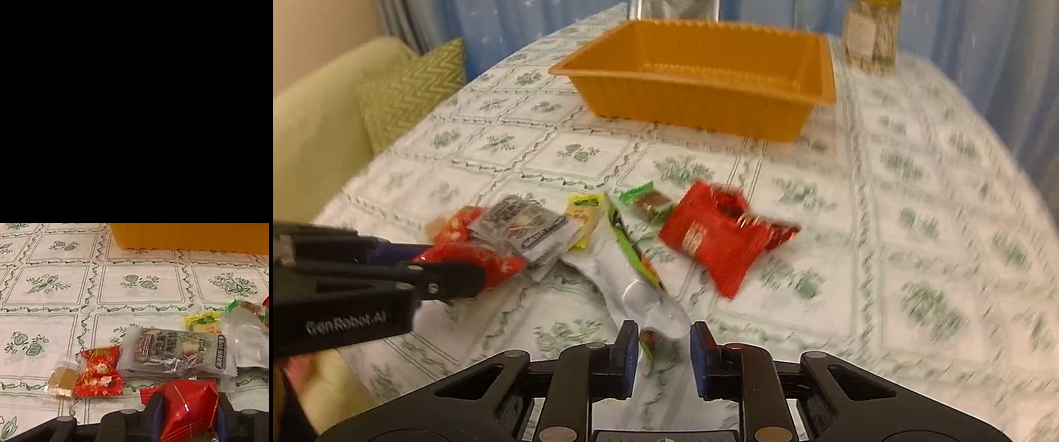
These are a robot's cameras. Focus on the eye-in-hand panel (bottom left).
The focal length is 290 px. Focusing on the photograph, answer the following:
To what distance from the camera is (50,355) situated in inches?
9.25

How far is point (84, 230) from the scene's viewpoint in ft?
1.302

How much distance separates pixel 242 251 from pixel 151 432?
1.047 feet

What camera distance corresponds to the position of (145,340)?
8.52 inches

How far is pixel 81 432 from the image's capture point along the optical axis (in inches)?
3.77

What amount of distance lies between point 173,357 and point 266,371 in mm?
81

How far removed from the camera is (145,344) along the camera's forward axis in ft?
0.702

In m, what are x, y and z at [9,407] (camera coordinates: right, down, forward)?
(-0.095, 0.055, 0.198)

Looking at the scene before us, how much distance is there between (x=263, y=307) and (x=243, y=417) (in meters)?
0.188

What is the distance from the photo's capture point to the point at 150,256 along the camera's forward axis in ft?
1.137

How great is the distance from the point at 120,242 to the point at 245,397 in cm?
23.5

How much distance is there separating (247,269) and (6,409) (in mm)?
298

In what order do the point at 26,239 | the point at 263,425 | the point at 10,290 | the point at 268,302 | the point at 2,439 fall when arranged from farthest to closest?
1. the point at 26,239
2. the point at 10,290
3. the point at 268,302
4. the point at 2,439
5. the point at 263,425

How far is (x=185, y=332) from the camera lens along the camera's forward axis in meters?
0.216

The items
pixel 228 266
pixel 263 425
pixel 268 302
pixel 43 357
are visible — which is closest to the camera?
pixel 263 425

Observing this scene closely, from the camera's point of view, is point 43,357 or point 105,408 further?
point 43,357

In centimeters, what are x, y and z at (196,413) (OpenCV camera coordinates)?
(2.8, 3.7, 12.9)

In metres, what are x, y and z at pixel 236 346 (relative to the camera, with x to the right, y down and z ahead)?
(0.077, 0.011, 0.216)

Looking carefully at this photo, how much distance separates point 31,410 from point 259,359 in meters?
0.174

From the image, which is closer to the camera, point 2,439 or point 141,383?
point 2,439

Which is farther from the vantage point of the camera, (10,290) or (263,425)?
(10,290)

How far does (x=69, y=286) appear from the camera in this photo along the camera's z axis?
30.2 centimetres

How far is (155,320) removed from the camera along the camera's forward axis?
0.264m
